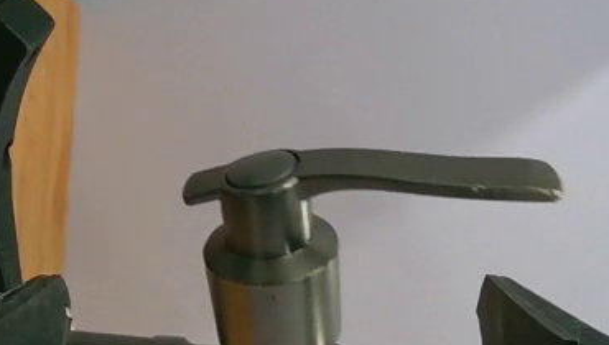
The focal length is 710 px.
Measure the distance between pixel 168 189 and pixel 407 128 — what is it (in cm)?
28.6

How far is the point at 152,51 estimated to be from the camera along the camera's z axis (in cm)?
88.3

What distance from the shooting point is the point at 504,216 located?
750mm

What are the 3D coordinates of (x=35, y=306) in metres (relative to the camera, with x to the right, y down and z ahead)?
(-0.050, 0.025, 0.130)

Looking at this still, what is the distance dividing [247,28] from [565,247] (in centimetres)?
44.2

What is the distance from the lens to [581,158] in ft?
2.45

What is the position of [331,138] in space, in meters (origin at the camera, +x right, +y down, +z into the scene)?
(0.031, -0.038, 0.810)

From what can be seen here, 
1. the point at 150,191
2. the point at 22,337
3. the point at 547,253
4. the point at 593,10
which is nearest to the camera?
the point at 22,337

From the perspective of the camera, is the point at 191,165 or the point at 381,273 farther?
the point at 191,165

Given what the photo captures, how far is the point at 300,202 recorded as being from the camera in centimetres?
13.4

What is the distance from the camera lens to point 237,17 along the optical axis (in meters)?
0.87

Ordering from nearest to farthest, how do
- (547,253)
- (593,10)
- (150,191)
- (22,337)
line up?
(22,337), (547,253), (593,10), (150,191)

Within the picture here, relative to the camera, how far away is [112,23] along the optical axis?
35.53 inches

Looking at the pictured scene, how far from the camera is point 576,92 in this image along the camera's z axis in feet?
2.50

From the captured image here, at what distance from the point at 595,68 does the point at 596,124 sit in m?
0.06

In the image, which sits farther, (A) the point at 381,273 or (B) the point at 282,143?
(B) the point at 282,143

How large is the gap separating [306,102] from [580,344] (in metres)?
0.73

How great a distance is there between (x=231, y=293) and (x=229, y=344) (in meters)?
0.02

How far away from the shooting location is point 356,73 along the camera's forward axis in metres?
0.82

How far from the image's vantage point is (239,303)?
13.8 centimetres

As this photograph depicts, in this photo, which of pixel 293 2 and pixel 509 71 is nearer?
pixel 509 71

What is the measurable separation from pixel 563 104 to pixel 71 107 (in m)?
0.57

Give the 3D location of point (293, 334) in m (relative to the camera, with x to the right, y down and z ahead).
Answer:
(-0.002, 0.033, 0.142)
